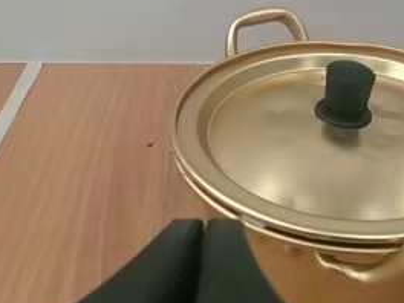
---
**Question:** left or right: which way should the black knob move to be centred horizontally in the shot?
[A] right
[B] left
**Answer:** B

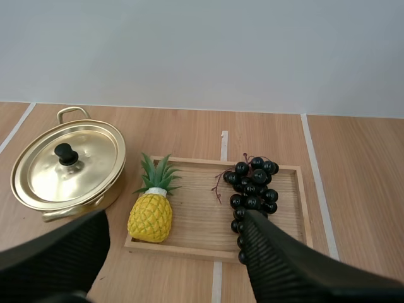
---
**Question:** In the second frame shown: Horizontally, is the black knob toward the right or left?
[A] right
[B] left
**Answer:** B

